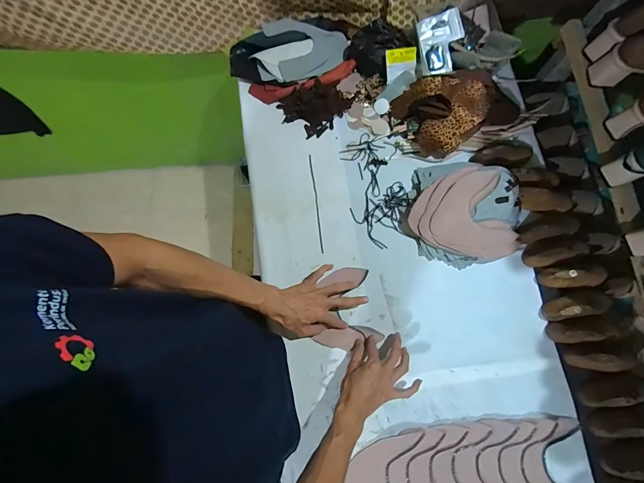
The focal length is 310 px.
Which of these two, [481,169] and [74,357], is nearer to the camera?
[74,357]

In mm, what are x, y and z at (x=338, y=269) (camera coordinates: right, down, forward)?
(36, 60, 667)

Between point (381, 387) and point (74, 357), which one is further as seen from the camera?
point (381, 387)

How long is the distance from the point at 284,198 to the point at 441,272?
1.270 ft

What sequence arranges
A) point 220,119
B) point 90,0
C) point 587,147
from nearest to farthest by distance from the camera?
point 90,0, point 587,147, point 220,119

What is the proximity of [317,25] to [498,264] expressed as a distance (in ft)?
2.489

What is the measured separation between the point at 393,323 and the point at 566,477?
41.0cm

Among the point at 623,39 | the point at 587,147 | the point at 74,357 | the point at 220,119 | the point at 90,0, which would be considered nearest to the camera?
the point at 74,357

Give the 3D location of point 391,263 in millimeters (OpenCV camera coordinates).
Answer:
(151, 47, 670)

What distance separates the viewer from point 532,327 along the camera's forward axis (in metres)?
0.640

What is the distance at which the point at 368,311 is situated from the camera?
649 millimetres

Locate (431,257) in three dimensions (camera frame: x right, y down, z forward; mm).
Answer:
(239, 36, 669)

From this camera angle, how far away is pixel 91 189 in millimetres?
1547

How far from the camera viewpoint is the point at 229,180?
153.3 centimetres

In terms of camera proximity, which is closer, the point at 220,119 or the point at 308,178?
the point at 308,178

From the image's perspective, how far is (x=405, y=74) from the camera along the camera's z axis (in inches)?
28.11

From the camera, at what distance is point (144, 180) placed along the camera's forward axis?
5.141 feet

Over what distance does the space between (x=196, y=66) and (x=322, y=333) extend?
3.015ft

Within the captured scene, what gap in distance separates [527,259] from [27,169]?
2055mm

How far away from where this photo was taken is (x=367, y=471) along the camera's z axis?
576 millimetres

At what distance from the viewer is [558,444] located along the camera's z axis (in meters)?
0.584

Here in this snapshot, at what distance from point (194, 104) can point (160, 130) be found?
0.844 feet

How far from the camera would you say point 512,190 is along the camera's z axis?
2.107ft
